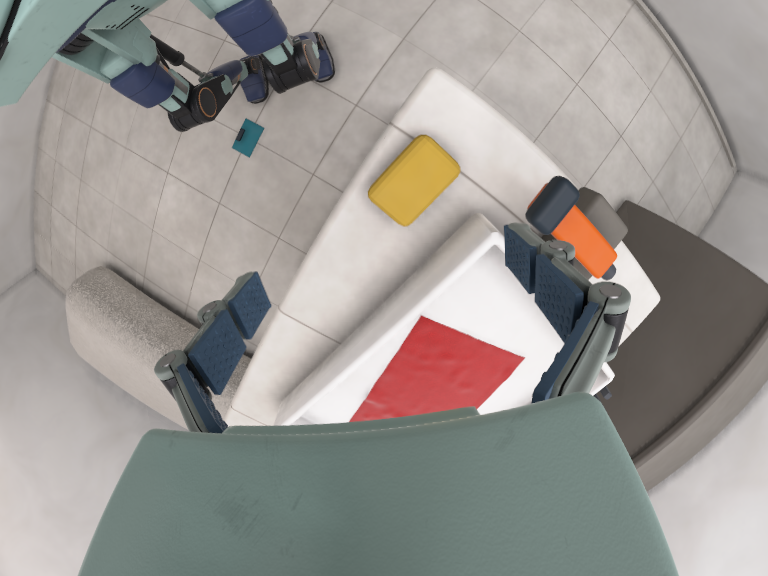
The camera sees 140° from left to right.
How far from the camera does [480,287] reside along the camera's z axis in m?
0.41

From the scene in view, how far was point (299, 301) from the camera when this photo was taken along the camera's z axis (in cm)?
43.9

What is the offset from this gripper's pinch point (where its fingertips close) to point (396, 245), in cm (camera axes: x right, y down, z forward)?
(1.8, -4.2, 22.5)

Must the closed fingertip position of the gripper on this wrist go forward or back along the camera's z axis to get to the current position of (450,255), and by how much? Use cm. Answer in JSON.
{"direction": "forward", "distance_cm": 18.0}

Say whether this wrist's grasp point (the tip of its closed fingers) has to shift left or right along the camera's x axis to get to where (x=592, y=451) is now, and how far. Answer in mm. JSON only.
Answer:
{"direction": "right", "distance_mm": 31}

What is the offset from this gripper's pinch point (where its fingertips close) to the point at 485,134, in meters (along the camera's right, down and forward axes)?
(0.120, -0.166, 0.153)

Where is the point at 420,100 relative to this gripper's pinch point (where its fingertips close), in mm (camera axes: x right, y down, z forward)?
(43, -198, 138)

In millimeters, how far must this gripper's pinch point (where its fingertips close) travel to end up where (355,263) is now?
242

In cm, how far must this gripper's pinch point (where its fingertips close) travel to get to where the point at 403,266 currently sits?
24.1

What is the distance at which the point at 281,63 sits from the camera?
19.12 inches

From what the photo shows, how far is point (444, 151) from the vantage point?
0.32 metres

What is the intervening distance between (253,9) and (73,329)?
1.69m

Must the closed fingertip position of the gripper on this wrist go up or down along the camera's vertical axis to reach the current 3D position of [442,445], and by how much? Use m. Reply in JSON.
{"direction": "down", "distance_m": 0.034}

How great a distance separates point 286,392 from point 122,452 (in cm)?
149.2

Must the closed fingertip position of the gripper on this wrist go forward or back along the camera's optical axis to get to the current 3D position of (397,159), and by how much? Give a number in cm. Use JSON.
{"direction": "forward", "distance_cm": 15.2}

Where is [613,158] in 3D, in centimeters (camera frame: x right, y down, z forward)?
(95.8, -54.1, 99.5)

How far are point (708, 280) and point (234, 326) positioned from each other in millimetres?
1155

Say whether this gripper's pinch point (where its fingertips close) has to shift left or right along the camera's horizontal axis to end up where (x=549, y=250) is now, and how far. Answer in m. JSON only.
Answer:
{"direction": "right", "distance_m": 0.072}

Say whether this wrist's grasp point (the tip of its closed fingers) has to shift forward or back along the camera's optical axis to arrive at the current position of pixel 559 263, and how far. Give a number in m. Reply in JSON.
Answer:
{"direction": "back", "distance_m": 0.060}

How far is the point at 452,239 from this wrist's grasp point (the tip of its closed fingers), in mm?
225
